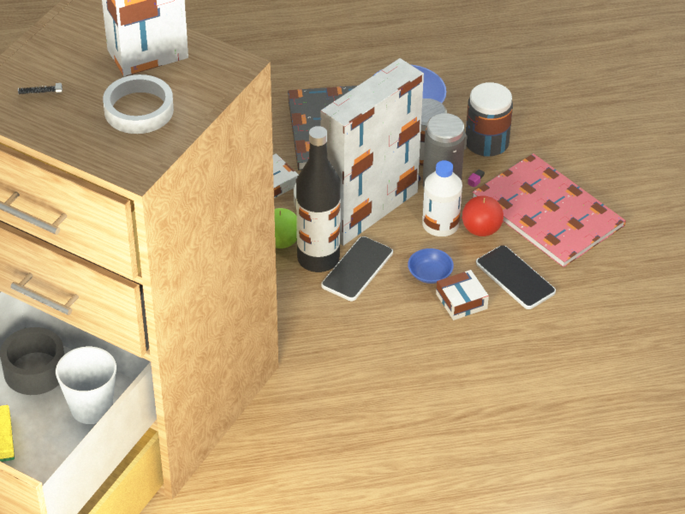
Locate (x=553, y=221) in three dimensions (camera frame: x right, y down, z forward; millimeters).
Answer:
(383, -64, 3302)

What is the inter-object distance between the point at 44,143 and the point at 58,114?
60mm

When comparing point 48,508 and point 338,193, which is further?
point 338,193

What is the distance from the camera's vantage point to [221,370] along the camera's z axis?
286.2 centimetres

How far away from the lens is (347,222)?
3.24 metres

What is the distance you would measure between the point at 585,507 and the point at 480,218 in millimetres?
605

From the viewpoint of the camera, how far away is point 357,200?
10.582ft

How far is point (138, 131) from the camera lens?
2.48 meters

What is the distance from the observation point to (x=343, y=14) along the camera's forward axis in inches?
146.78

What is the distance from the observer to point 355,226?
3271 millimetres

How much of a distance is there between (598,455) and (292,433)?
1.639 feet

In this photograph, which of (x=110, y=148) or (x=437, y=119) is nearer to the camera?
(x=110, y=148)

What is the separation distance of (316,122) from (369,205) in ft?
0.93

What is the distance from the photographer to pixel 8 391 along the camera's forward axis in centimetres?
280.2

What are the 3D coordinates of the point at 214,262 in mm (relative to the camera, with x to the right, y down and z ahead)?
(-189, 8, 2683)

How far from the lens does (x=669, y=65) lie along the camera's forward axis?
142.77 inches

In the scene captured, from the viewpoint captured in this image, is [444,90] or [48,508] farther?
[444,90]
